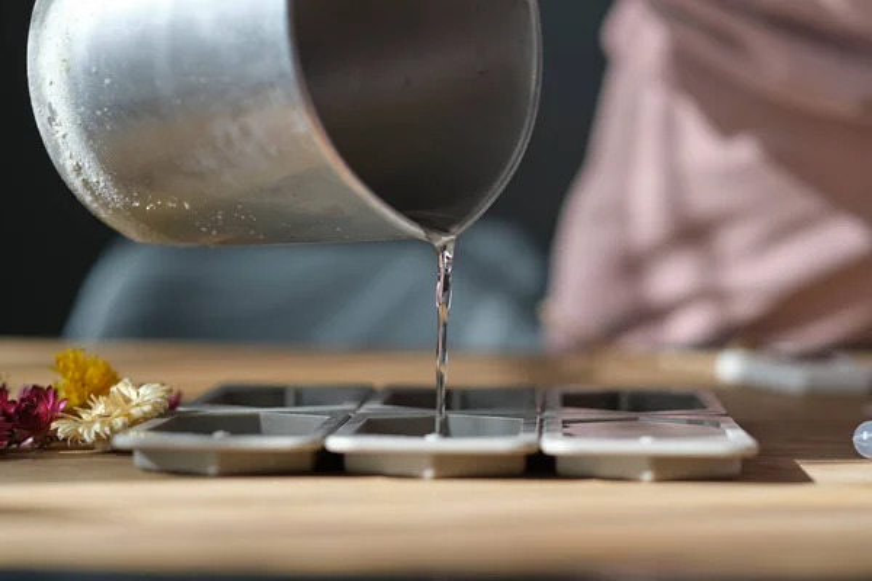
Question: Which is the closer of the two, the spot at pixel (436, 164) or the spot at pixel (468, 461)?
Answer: the spot at pixel (468, 461)

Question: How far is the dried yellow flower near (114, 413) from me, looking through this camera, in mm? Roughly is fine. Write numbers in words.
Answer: six hundred forty-seven millimetres

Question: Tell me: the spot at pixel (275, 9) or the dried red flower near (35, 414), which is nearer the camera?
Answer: the spot at pixel (275, 9)

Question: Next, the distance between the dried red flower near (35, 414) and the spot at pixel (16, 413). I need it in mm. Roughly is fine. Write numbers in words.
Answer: seven millimetres

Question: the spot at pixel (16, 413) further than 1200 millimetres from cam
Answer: no

